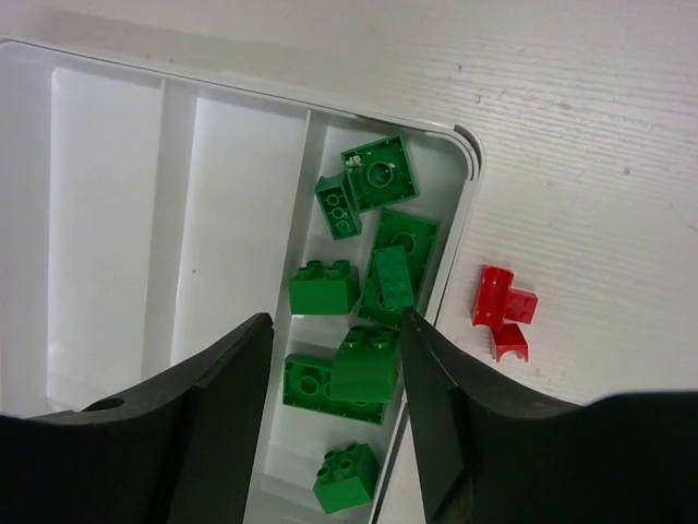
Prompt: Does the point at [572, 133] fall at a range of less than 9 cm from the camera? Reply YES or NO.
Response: NO

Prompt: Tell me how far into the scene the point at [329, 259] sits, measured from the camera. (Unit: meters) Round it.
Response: The point at [329, 259] sits about 0.25 m away.

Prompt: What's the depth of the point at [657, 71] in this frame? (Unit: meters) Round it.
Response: Close to 0.21 m.

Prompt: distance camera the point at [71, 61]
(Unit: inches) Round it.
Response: 10 in.

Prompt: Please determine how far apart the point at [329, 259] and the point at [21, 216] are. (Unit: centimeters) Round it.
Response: My estimate is 20 cm.

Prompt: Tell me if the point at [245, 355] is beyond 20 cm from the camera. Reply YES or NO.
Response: NO

